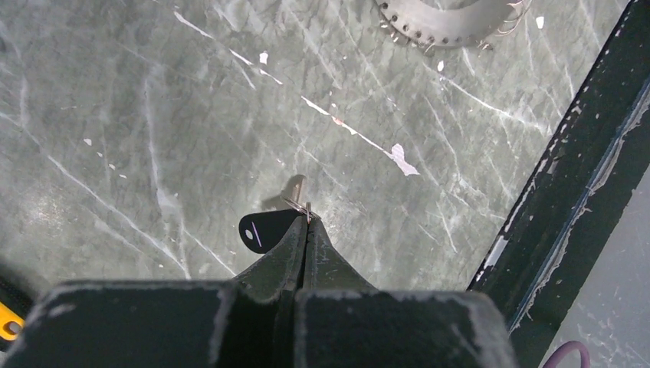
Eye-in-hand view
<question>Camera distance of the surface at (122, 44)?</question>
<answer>21.1 cm.</answer>
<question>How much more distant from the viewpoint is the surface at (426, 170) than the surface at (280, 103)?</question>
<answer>3.7 cm.</answer>
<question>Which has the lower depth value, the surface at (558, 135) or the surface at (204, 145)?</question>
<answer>The surface at (204, 145).</answer>
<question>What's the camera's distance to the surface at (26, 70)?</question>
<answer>20.1 cm.</answer>
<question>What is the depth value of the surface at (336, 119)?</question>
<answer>25.3 cm.</answer>
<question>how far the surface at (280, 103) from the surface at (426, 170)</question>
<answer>13.2 cm.</answer>
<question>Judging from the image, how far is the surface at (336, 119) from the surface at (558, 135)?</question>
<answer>21.7 cm.</answer>
